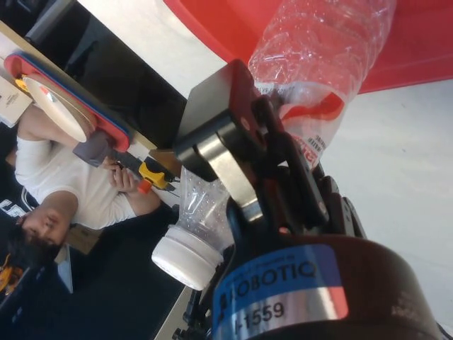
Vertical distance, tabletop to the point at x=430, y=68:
15 mm
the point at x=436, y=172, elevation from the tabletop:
0 mm
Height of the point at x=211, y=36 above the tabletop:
29 mm
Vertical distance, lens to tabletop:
238 mm
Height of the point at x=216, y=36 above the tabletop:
26 mm
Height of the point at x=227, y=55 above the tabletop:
28 mm
